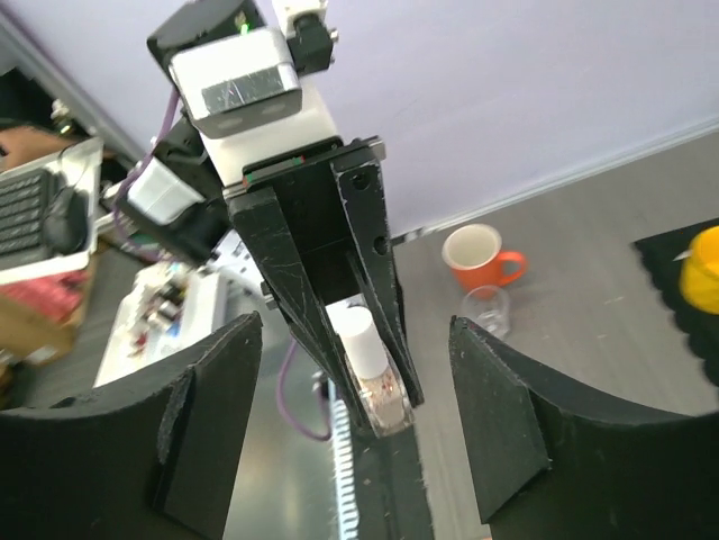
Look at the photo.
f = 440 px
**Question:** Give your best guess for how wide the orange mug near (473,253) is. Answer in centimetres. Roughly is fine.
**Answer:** Maybe 11 cm.

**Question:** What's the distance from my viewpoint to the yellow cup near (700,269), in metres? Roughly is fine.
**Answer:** It's 0.52 m away.

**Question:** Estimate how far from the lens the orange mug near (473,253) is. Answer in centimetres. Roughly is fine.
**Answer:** Maybe 68 cm.

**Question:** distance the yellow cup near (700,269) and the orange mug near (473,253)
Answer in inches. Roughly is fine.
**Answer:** Somewhere around 11 in.

